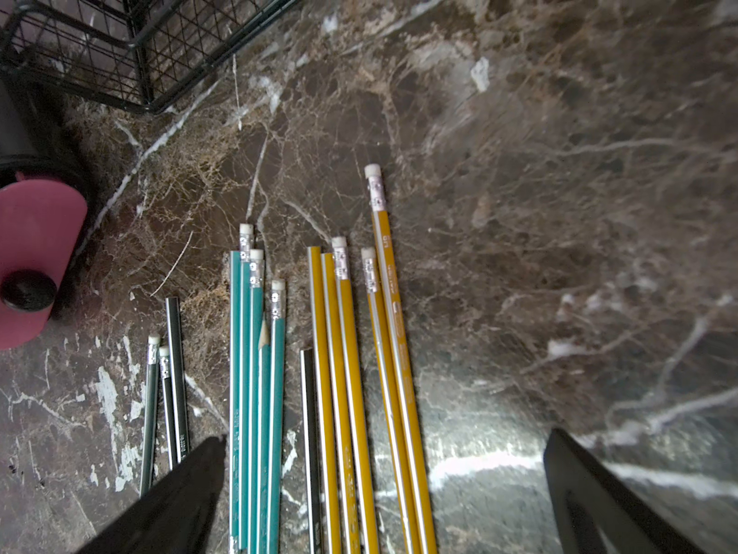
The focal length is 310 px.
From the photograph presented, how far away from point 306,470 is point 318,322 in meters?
0.077

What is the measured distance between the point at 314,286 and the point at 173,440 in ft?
0.549

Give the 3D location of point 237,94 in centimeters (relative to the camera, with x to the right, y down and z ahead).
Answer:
(-7.4, -9.6, 17.6)

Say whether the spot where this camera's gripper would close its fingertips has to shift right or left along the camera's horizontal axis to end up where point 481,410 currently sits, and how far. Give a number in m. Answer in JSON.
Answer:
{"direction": "right", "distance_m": 0.043}

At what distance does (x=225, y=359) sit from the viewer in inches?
7.78

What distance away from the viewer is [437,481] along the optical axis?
14.1 centimetres

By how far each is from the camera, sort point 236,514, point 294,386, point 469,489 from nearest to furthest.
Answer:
point 469,489 < point 294,386 < point 236,514

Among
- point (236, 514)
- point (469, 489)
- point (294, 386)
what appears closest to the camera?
point (469, 489)

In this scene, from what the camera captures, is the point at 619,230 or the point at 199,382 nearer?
the point at 619,230

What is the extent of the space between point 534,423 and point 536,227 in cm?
7.1

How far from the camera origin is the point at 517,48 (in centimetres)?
11.4

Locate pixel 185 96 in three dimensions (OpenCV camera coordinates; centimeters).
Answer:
(-11.5, -10.6, 19.5)

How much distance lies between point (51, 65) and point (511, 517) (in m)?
0.449

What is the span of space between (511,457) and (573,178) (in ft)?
0.338

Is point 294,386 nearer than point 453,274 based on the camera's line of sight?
No

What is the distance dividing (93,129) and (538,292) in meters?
0.332

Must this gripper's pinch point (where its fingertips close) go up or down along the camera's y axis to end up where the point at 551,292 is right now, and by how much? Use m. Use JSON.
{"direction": "up", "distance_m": 0.046}

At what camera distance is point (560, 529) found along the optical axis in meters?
0.083

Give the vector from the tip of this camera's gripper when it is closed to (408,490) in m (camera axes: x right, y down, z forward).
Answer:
(0.014, 0.040, 0.047)

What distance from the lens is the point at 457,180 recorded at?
127 millimetres

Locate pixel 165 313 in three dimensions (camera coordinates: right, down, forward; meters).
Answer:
(-0.146, 0.024, 0.222)

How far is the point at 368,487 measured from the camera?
0.154 metres

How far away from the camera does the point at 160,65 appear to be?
7.97 inches

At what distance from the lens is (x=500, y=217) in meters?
0.121

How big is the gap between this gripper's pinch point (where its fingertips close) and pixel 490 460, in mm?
62

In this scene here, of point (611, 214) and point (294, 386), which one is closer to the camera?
point (611, 214)

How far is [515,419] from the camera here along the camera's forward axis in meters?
0.125
